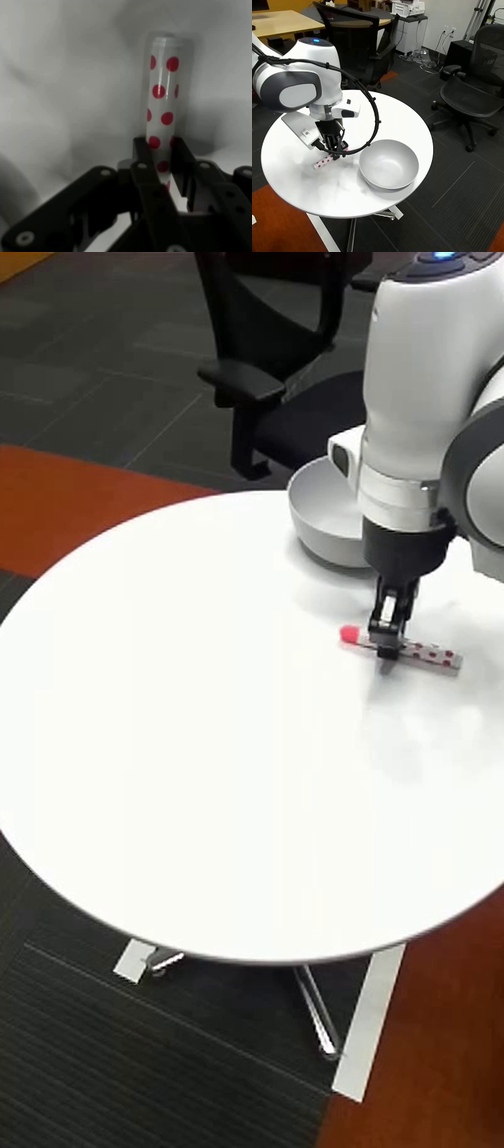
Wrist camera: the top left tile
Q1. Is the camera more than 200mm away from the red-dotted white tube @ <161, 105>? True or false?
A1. false

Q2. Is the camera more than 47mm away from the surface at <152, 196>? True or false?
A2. true

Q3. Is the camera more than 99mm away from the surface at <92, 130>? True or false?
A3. true

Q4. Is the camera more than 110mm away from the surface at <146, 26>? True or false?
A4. true

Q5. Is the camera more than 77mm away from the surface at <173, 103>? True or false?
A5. true

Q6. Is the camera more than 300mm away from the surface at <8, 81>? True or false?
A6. false

